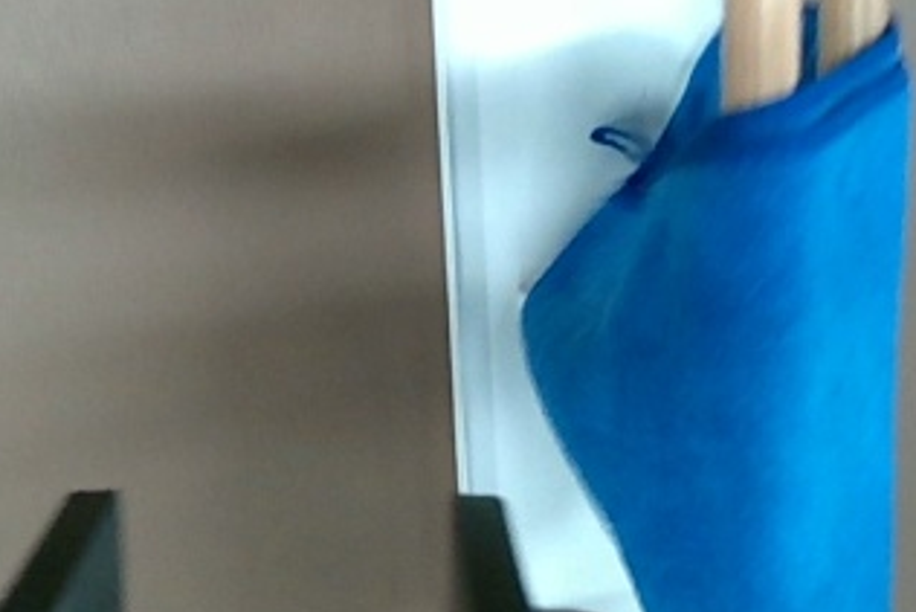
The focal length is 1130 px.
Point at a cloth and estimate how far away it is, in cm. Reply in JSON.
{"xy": [714, 323], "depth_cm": 24.0}
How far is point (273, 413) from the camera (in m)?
0.36
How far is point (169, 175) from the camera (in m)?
0.34
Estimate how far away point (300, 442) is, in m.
0.36
